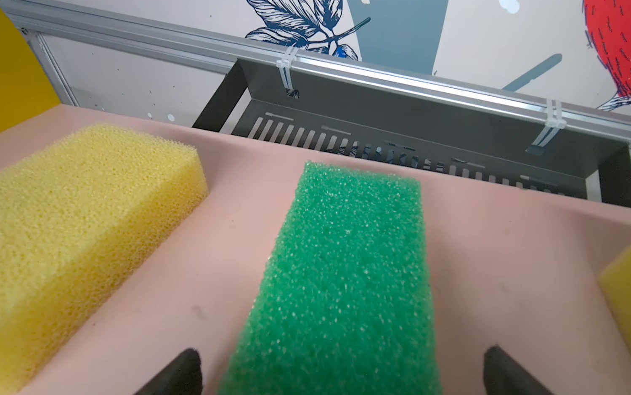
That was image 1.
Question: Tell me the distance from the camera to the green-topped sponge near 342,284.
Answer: It's about 109 millimetres away.

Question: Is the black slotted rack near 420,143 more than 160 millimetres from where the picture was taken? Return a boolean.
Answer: true

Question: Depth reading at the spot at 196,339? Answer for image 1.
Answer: Roughly 116 millimetres.

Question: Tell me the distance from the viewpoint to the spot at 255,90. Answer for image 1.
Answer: Depth: 364 millimetres.

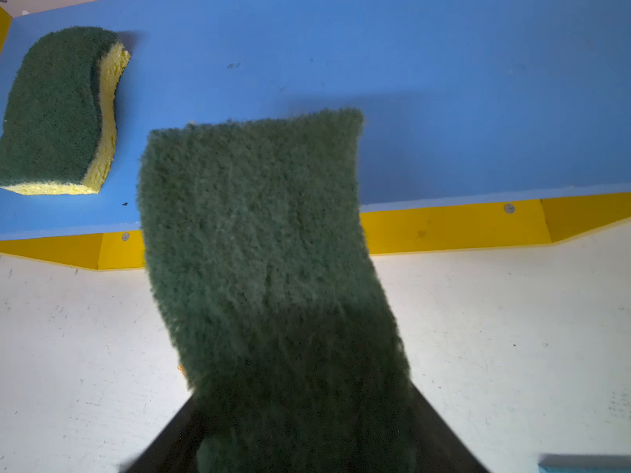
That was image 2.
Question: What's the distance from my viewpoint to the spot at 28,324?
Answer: 312 millimetres, roughly.

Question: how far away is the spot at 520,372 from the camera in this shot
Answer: I'd estimate 247 millimetres.

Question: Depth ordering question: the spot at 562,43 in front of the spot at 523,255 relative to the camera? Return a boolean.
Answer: true

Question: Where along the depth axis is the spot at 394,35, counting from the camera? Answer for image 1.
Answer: Maybe 318 millimetres.

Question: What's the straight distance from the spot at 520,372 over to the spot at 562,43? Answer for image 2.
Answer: About 241 millimetres, straight-line.

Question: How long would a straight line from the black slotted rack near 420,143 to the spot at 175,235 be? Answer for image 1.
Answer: About 266 millimetres apart.

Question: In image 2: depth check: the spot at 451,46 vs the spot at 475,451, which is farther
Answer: The more distant is the spot at 475,451.

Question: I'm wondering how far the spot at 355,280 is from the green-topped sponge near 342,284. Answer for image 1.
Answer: Roughly 6 millimetres in a straight line.

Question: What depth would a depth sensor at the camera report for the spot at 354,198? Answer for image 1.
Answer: Around 145 millimetres.

